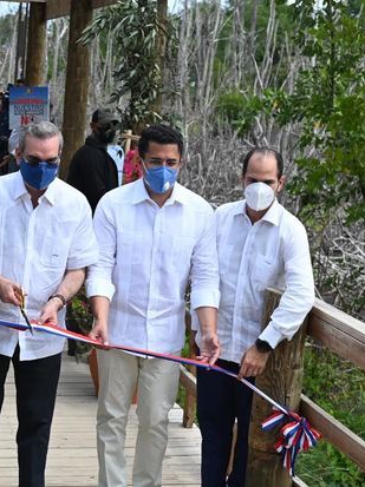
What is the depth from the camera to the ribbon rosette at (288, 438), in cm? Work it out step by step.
Opposite edges: (271, 412), (315, 445)
Physical size parallel to the image plane: about 19.0 cm
Size in the image = sqrt((315 - 271)^2 + (445 - 412)^2) = 55 px
Focal length: about 1110 px
Distance = focal length * physical size / size in the image = 1110 * 19.0 / 55 = 383.5 cm
